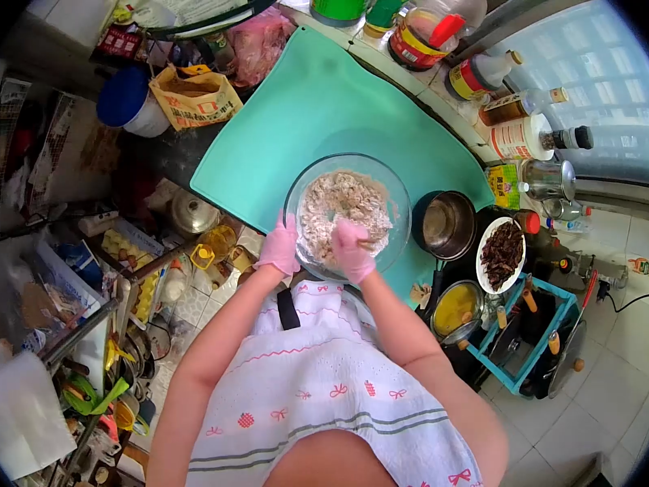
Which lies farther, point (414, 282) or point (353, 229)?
point (414, 282)

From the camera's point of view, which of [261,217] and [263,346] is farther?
[261,217]

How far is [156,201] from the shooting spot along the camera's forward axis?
3.001 feet

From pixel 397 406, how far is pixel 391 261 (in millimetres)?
369

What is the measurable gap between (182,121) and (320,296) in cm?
51.3

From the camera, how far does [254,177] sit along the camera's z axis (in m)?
0.568

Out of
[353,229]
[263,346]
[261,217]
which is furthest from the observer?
[261,217]

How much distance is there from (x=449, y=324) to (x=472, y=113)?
0.606 meters

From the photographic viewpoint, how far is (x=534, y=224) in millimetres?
567

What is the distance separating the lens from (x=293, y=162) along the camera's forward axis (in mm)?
583

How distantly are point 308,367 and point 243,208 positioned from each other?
17.12 inches

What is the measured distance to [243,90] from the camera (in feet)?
1.645

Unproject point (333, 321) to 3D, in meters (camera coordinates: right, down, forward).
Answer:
(0.017, 0.140, 0.434)

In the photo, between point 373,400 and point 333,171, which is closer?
point 373,400

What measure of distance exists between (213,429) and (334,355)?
0.165 m

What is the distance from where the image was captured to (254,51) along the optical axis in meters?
0.399

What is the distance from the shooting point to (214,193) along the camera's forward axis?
1.810 feet

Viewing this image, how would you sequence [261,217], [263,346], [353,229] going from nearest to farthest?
[263,346] < [353,229] < [261,217]

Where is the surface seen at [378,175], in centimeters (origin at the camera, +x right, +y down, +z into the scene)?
(11.9, -15.0, 52.7)

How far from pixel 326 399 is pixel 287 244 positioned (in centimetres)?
28.9

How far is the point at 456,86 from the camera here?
0.418 metres

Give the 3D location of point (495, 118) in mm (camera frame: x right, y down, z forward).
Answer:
(422, -313, 452)

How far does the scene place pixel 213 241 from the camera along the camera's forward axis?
126.7 cm
